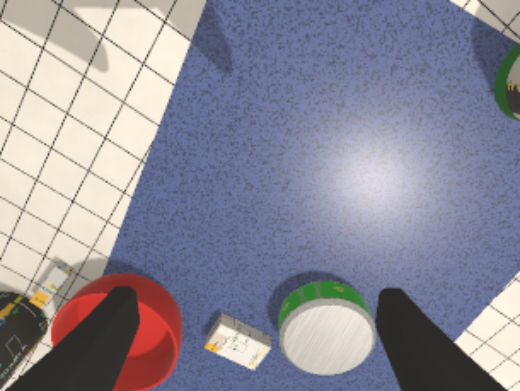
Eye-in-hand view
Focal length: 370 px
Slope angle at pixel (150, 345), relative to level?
0 deg.
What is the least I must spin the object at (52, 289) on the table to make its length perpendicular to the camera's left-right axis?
36 deg.
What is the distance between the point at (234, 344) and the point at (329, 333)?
91 mm.
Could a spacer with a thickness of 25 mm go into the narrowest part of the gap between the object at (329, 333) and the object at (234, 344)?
No.
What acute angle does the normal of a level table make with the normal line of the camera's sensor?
20 deg.
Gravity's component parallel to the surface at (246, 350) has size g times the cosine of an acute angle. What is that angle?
90 deg.
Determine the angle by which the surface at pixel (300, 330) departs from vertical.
90 deg.
